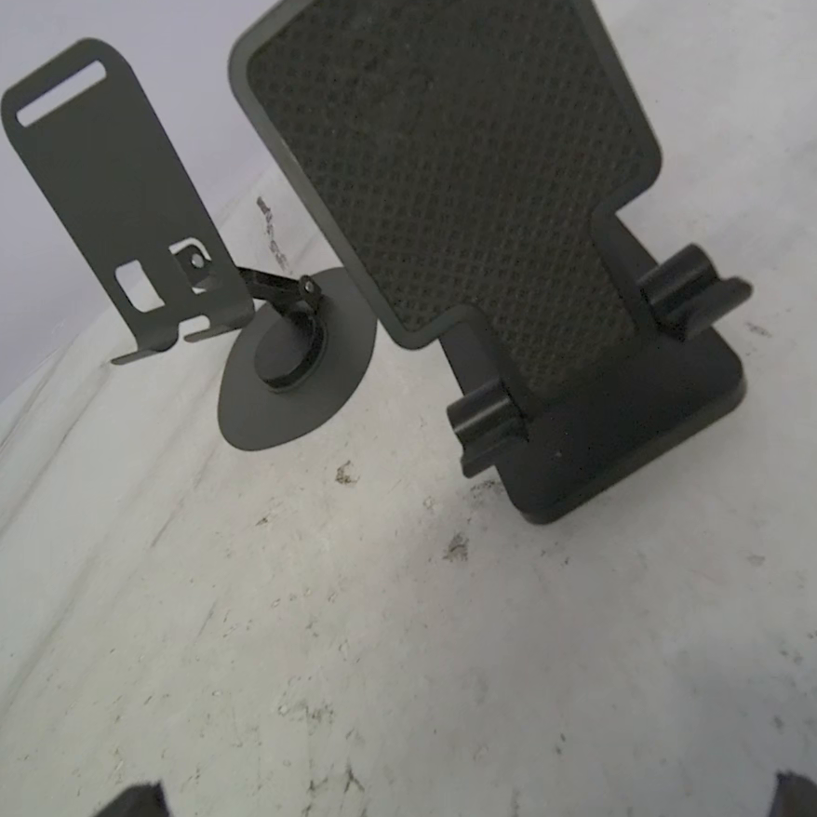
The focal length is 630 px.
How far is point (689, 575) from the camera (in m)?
0.153
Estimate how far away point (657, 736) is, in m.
0.141
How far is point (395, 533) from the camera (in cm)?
20.1
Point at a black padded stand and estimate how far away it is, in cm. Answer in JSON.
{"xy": [435, 93], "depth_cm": 12.7}
